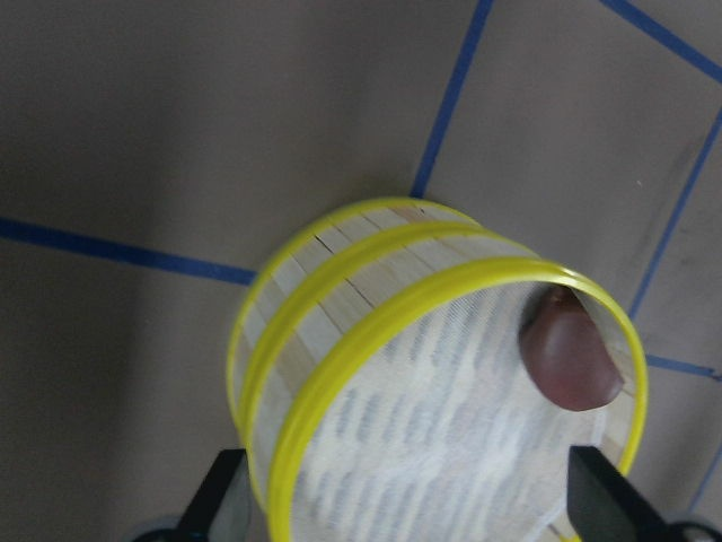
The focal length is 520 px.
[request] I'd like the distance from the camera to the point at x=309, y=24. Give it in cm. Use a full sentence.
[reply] Seen from the camera, the point at x=309, y=24 lies at a depth of 32.0 centimeters.
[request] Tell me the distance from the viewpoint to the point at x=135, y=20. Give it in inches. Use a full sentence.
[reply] The camera is separated from the point at x=135, y=20 by 11.5 inches.
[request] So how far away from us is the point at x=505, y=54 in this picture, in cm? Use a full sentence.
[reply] The camera sees the point at x=505, y=54 at a depth of 35.7 centimeters.
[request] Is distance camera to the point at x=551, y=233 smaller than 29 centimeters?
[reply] No.
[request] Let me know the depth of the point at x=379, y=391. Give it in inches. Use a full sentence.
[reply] Looking through the camera, the point at x=379, y=391 is about 11.4 inches away.
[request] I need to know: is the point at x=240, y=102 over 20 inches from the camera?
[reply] No.
